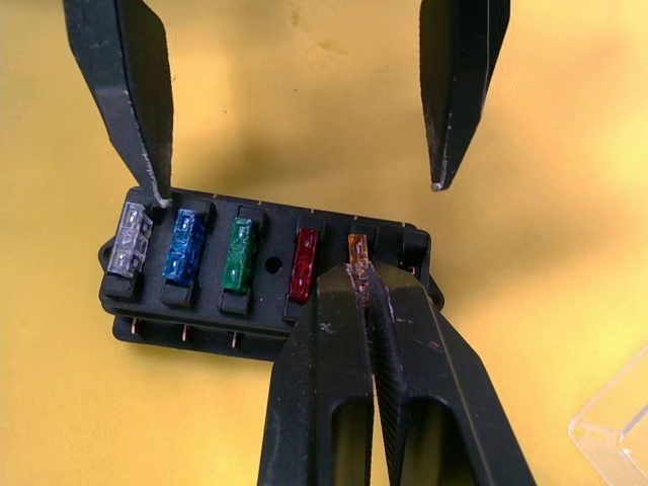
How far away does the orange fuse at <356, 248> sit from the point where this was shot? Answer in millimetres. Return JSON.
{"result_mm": 105}

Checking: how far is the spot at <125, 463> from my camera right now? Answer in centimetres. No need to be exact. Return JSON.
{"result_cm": 11}

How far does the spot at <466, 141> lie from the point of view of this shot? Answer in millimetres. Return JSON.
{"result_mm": 100}

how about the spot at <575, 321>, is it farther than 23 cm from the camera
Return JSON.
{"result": false}

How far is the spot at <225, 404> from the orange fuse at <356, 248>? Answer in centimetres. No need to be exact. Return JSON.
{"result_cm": 6}

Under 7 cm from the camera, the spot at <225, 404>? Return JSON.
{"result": false}

